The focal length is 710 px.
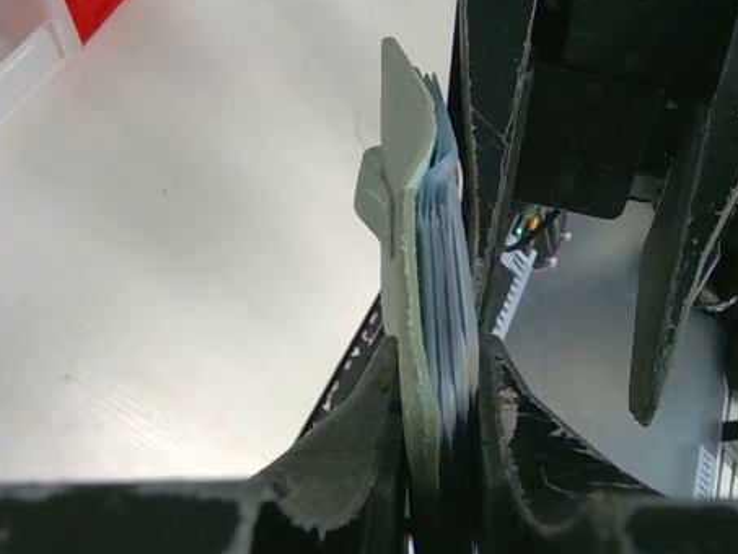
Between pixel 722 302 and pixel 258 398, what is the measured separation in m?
0.659

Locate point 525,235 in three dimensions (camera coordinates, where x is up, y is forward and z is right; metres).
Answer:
(0.042, 0.692, 0.157)

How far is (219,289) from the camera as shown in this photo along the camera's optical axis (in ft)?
1.598

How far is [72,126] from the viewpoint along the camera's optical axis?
0.455 metres

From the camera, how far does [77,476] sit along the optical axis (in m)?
0.408

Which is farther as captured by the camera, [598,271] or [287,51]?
[598,271]

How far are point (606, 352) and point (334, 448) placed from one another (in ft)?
2.319

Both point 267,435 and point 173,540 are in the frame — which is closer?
point 173,540

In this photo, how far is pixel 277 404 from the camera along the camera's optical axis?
19.37 inches

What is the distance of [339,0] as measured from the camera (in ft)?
2.062

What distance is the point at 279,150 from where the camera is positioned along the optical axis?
0.546 m

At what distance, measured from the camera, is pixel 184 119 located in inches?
19.88

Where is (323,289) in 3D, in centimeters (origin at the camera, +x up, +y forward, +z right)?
(-0.9, 53.9, -3.3)

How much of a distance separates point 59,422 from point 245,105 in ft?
0.844

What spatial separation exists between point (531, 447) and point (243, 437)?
40.7 centimetres

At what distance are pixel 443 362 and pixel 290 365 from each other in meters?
0.410

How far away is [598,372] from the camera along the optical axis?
725 millimetres

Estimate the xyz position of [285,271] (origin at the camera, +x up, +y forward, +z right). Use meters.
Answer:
(0.004, 0.523, -0.059)

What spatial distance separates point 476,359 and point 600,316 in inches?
26.83

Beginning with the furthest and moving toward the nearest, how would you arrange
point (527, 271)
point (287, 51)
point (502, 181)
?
point (527, 271) > point (287, 51) > point (502, 181)

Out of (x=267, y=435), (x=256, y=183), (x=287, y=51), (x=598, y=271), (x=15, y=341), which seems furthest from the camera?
(x=598, y=271)

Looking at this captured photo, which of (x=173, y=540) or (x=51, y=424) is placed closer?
(x=173, y=540)

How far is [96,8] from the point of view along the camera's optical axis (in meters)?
0.447
